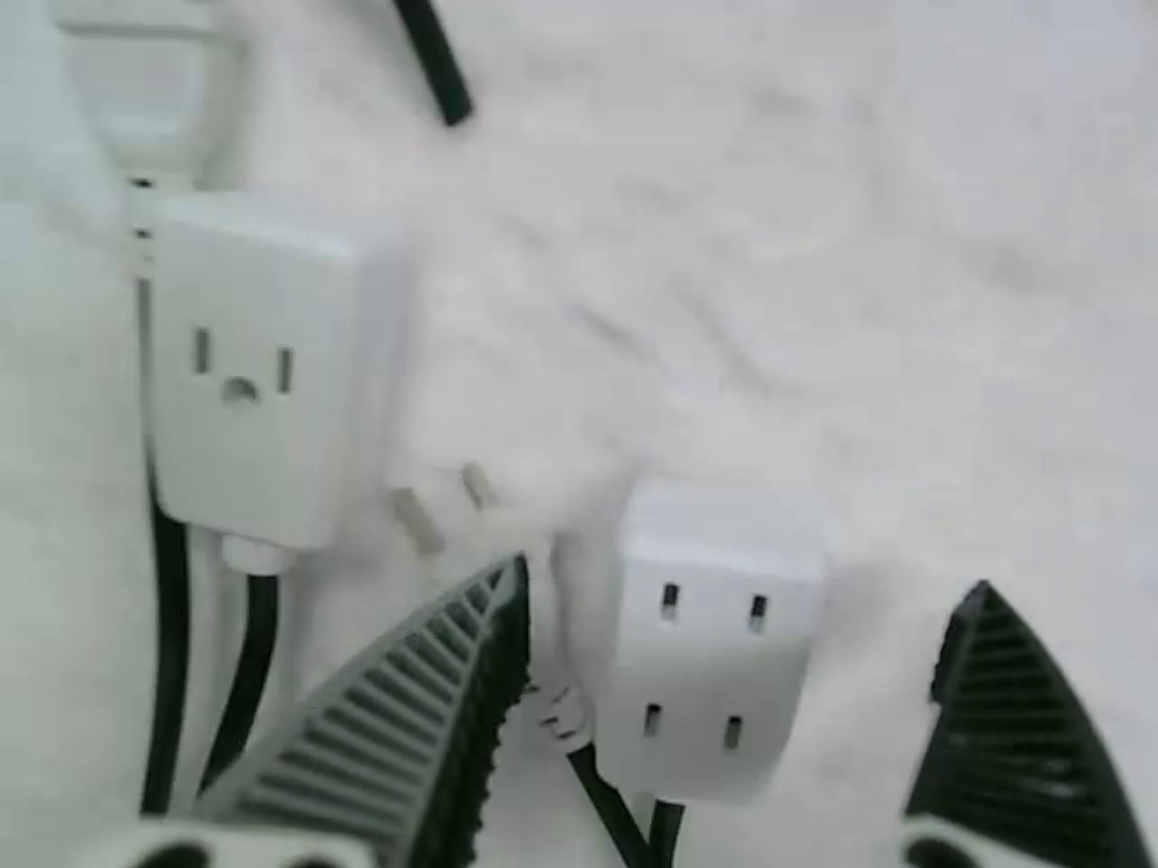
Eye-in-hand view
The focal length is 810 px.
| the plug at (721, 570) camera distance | 114 mm |
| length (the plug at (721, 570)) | 48 mm |
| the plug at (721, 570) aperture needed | 27 mm |
